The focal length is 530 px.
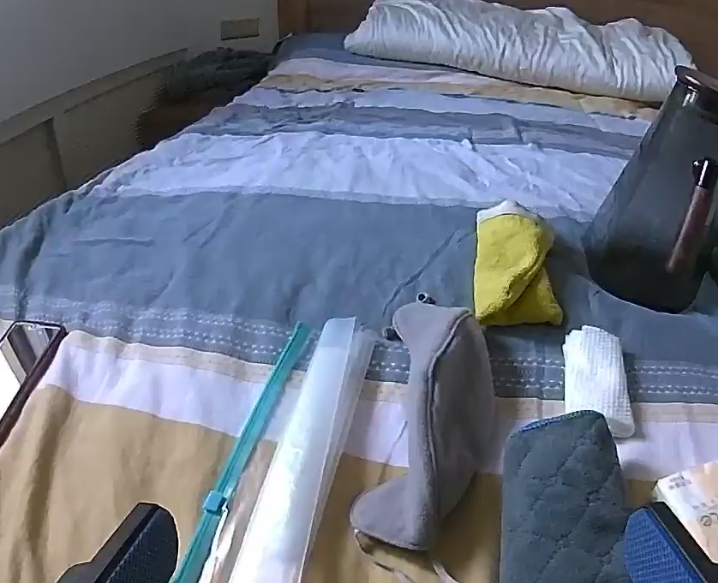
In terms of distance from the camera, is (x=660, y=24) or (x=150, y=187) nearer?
(x=150, y=187)

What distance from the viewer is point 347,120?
1070mm

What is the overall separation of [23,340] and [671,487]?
0.553 m

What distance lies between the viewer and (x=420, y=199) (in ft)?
2.231

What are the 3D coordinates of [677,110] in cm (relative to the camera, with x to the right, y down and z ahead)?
(27.8, -17.2, 39.9)

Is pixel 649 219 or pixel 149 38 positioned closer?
pixel 649 219

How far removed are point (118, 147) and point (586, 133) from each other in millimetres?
1486

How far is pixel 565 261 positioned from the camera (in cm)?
53.4

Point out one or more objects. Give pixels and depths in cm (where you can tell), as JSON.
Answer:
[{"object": "dark glass jug", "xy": [665, 200]}, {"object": "grey eye mask", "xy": [442, 427], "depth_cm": 30.6}, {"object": "folded dark teal quilted towel", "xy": [566, 551], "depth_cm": 22.8}, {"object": "clear zip bag", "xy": [271, 474]}, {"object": "phone", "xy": [1, 389], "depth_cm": 39.4}, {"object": "folded white cloth", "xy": [598, 380], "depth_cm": 35.4}]

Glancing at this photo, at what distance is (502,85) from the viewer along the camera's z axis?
1.408 meters

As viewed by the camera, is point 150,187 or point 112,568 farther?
point 150,187

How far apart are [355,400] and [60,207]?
2.014 ft

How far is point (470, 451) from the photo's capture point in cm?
31.6

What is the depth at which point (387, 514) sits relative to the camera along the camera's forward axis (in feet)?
0.919

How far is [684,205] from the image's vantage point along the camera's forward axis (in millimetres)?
406

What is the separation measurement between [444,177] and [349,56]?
938 millimetres

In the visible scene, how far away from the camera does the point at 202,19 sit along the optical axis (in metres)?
1.897

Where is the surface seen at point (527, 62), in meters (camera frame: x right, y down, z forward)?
(0.454, -0.656, 1.349)
